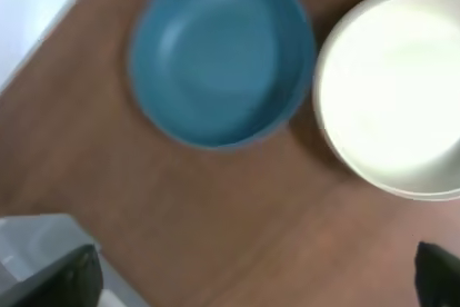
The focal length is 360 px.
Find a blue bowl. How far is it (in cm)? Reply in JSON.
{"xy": [222, 60], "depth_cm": 43.6}
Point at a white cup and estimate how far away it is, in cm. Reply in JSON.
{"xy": [429, 90], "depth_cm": 38.7}
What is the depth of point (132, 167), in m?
0.453
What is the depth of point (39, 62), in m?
0.492
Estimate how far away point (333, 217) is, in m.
0.399
